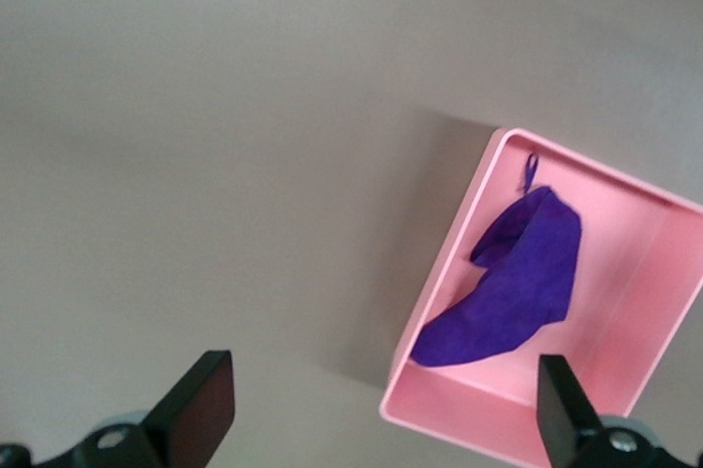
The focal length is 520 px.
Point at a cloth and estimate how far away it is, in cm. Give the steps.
Position in the image: (524, 282)
Opposite edges: (470, 255), (565, 315)
Apparent size = √((565 - 470)² + (315 - 255)²) = 112 px
True size ≈ 12.9 cm
Distance = focal length × true size / apparent size = 520 × 12.9 / 112 = 59.9 cm
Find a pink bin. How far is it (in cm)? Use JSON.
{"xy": [663, 296], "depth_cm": 53.6}
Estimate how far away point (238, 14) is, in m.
0.529
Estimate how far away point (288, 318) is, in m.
0.607
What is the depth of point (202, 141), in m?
0.556
